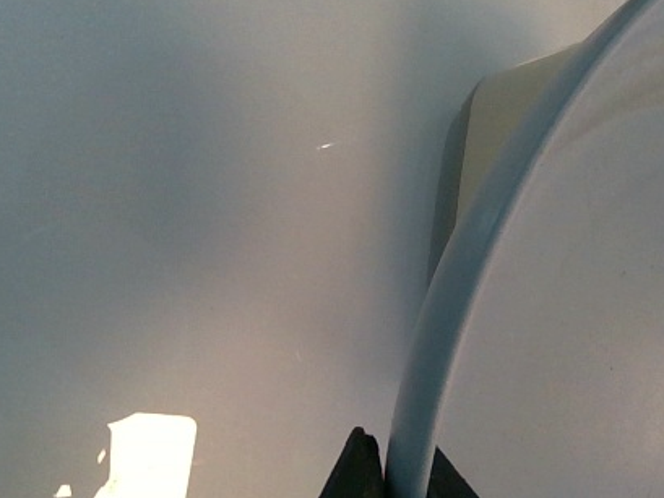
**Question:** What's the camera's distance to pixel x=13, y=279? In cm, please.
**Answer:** About 30.9 centimetres.

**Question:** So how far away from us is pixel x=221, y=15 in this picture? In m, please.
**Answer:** About 0.386 metres.

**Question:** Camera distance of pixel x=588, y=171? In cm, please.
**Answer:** About 12.6 centimetres.

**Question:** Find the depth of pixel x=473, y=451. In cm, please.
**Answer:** About 11.5 centimetres.

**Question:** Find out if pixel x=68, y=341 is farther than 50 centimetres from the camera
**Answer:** No.

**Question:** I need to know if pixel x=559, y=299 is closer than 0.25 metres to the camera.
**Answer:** Yes.

